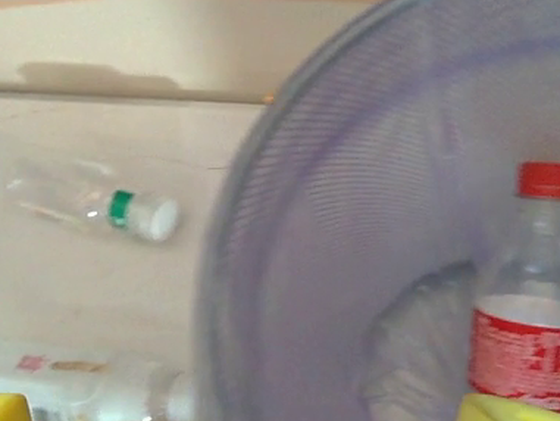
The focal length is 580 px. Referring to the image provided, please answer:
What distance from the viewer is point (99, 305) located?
0.502 meters

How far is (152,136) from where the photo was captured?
0.573 m

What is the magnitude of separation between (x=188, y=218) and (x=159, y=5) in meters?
0.187

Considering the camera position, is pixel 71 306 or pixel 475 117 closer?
pixel 475 117

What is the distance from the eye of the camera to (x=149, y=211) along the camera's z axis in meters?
0.483

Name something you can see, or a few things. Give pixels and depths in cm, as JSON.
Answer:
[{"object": "bin", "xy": [325, 305], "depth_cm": 27.4}]

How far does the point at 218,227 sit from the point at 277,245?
3.5 cm

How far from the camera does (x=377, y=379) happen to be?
1.410ft

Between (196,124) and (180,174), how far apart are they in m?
0.057

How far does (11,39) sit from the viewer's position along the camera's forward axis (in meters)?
0.575

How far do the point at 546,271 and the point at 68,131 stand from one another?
0.479m

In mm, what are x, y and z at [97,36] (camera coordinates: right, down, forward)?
(-175, -167, 543)

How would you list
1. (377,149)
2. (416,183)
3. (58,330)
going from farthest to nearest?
(58,330)
(416,183)
(377,149)

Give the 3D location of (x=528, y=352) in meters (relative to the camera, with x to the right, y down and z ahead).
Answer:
(0.126, 0.072, 0.302)

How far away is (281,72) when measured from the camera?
536 millimetres

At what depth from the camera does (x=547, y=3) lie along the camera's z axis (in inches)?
8.31

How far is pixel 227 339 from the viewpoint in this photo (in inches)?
7.55

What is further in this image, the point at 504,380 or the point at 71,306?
the point at 71,306
